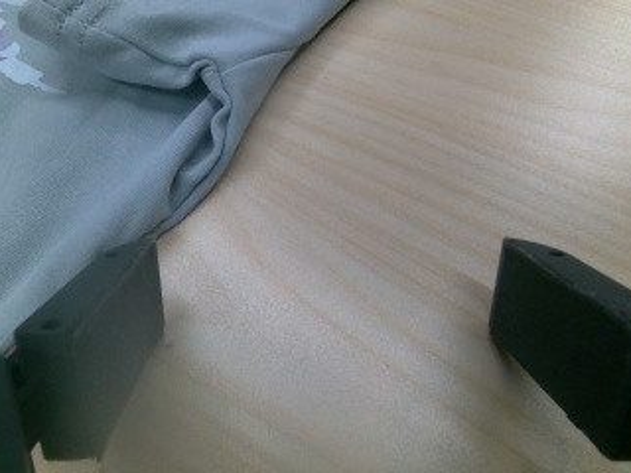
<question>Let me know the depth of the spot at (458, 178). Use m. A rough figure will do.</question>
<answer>0.13</answer>
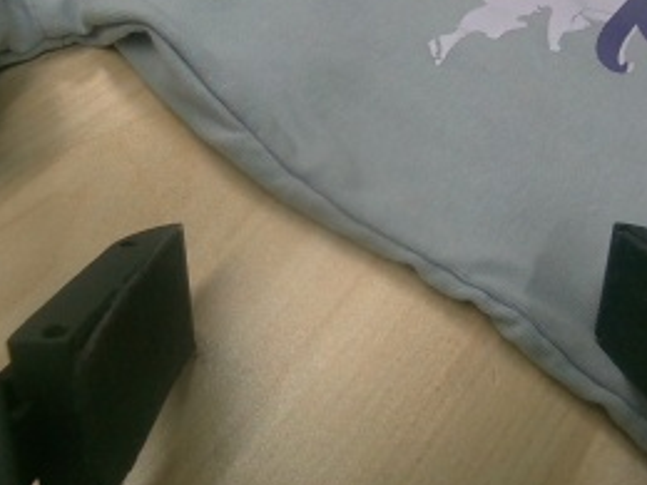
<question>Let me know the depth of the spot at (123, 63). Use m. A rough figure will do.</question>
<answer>0.14</answer>
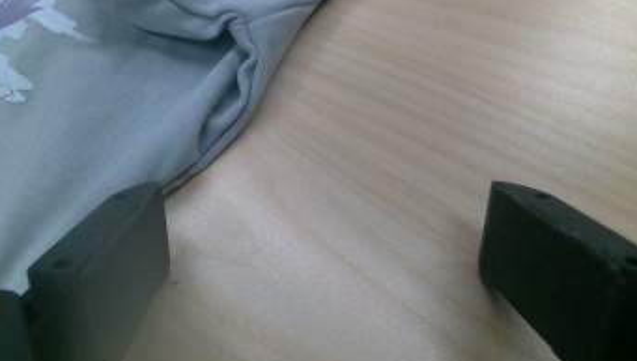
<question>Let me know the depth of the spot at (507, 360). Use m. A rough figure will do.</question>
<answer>0.10</answer>
